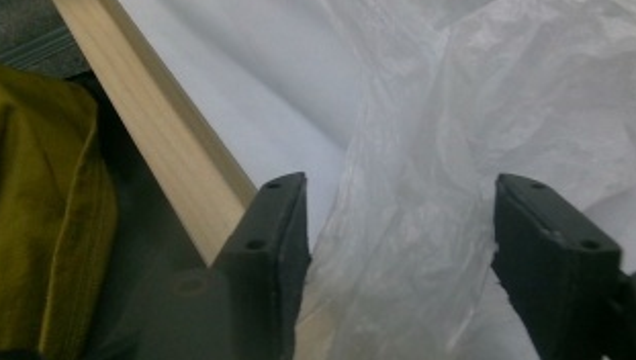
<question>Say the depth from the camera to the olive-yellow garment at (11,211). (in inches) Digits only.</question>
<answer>8.6</answer>
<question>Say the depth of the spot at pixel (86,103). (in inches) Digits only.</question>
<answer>11.6</answer>
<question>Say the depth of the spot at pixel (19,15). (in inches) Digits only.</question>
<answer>59.9</answer>
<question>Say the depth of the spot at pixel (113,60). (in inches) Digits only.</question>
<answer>8.5</answer>
